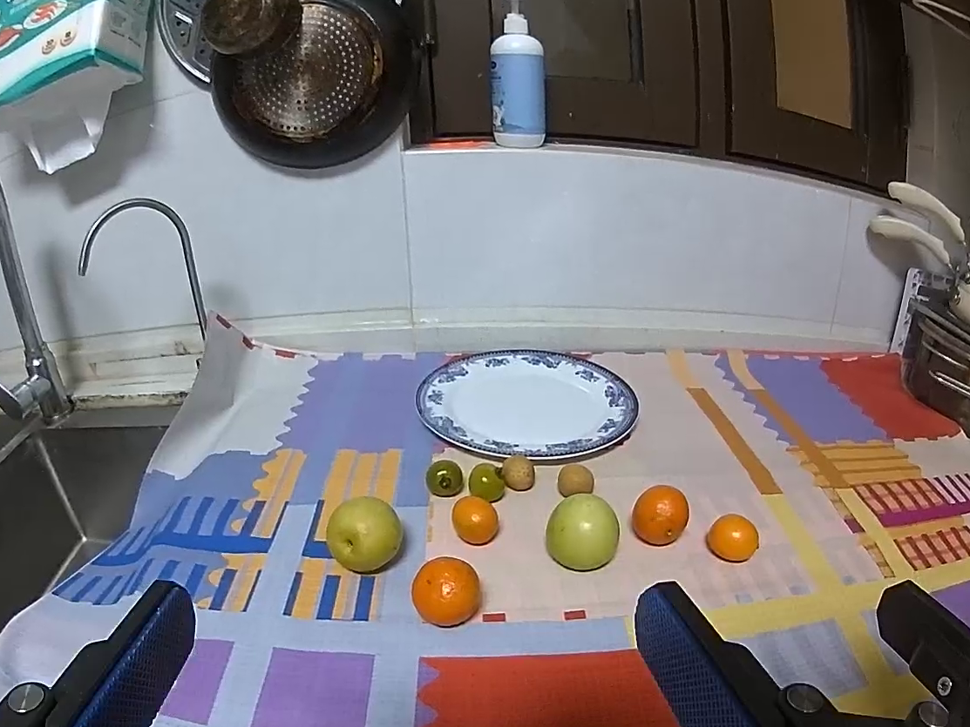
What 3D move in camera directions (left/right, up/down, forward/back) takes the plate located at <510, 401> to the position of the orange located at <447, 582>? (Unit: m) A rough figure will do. Left 0.08 metres, down 0.12 metres, back 0.24 metres
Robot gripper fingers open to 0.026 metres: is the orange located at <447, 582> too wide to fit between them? Yes
